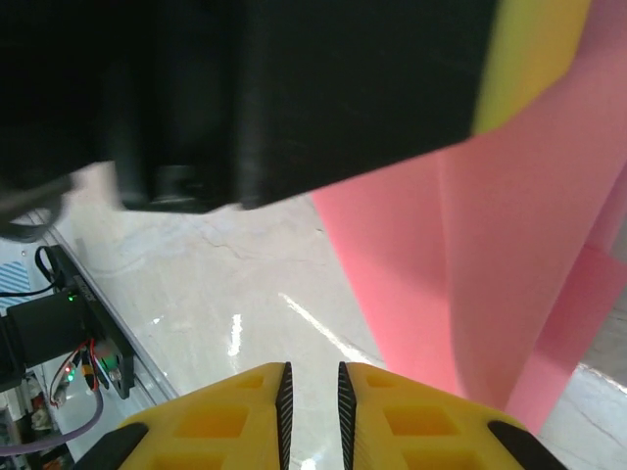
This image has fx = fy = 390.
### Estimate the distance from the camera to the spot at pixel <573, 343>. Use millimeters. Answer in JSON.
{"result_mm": 93}

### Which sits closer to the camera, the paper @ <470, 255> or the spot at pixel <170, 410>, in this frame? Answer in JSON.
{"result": "spot at pixel <170, 410>"}

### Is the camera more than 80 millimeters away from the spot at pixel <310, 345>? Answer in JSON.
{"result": true}

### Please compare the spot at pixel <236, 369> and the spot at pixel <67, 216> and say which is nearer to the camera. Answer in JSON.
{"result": "spot at pixel <236, 369>"}

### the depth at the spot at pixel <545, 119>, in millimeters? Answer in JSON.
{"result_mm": 86}

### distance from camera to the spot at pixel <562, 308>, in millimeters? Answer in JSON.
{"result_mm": 93}

